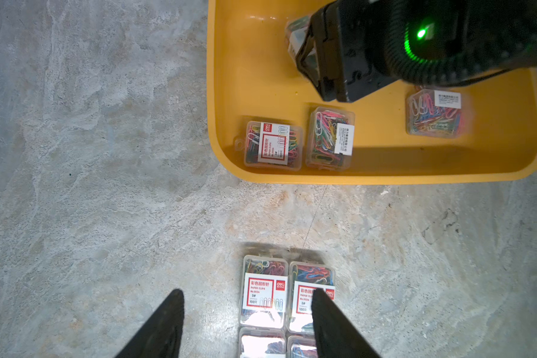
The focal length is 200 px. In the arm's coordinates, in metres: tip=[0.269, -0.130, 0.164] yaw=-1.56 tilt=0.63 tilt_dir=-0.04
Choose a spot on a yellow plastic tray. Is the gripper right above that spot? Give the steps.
Yellow plastic tray: at (257, 86)
Where the gripper would land: (242, 247)
Offset right in the image ≈ 0.021 m
Offset up in the image ≈ 0.201 m
Image right, in the arm's axes = (cos(yaw), sin(yaw)) = (cos(-1.56), sin(-1.56)) = (0.011, -1.000)
Image up, in the arm's axes = (-sin(yaw), cos(yaw)) = (1.000, 0.011)
Move = offset right × image right + offset up × image up = 0.021 × (0.011, -1.000) + 0.201 × (1.000, 0.011) = (0.201, -0.019) m
Goal = tip + move = (0.269, -0.130) + (0.201, -0.019) = (0.470, -0.149) m
Distance to move = √(0.201² + (-0.019)²) = 0.202 m
Lined up (within 0.02 m)? 0.202 ≥ 0.02, so no
